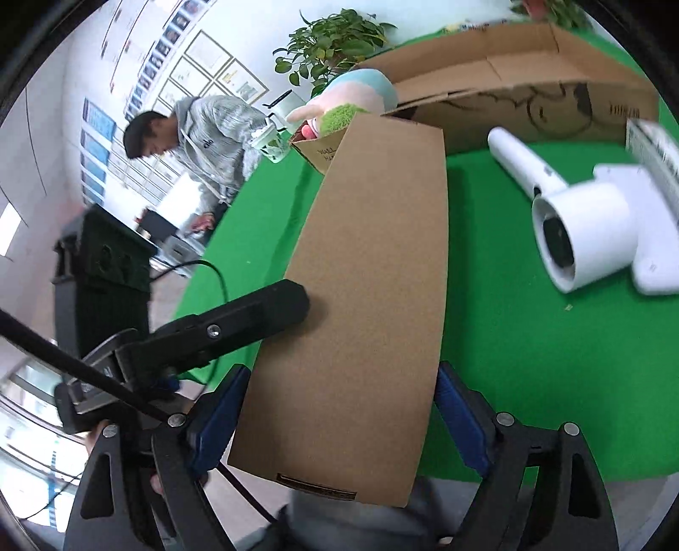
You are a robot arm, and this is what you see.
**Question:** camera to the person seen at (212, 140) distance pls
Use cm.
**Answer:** About 86.3 centimetres.

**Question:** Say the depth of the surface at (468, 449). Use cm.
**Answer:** 6.9 centimetres.

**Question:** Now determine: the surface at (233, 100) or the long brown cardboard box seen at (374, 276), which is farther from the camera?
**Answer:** Looks like the surface at (233, 100).

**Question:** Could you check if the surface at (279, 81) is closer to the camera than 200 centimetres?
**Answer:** Yes

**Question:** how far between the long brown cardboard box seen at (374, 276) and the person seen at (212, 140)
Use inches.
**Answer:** approx 44.2 inches

